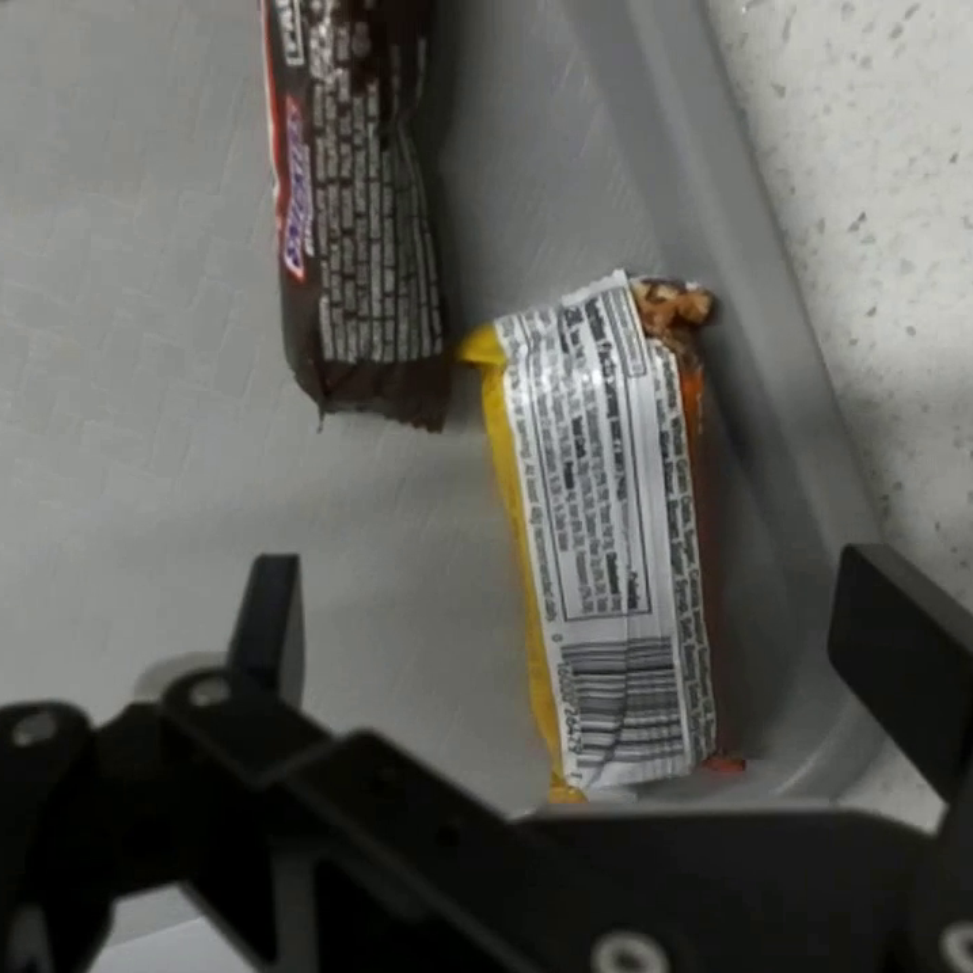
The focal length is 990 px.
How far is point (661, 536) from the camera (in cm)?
19.8
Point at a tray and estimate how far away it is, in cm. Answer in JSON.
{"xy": [19, 409], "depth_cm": 22.8}
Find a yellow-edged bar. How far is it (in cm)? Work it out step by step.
Location: (605, 543)
Edges: (577, 292), (676, 776)
Size in pixels = sqrt((676 - 577)^2 + (776 - 292)^2) = 494 px
Actual size: about 11.0 cm
Distance = focal length * actual size / size in pixels = 990 * 11.0 / 494 = 22.0 cm
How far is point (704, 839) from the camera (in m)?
0.090
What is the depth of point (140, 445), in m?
0.229
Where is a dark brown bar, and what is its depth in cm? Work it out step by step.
Location: (365, 244)
Edges: (276, 219), (429, 210)
Size in pixels = sqrt((429 - 276)^2 + (219 - 210)^2) = 153 px
Actual size: about 3.0 cm
Distance = focal length * actual size / size in pixels = 990 * 3.0 / 153 = 19.4 cm
